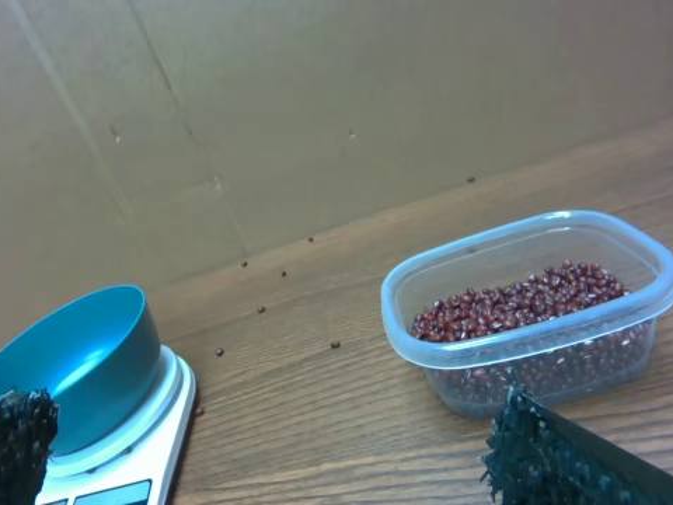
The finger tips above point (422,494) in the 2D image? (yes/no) yes
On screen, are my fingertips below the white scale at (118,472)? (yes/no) no
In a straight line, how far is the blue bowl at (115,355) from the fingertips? 0.274 meters
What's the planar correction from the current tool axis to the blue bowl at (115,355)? left: 0.122 meters, down: 0.140 meters
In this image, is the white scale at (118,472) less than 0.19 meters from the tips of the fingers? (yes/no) no
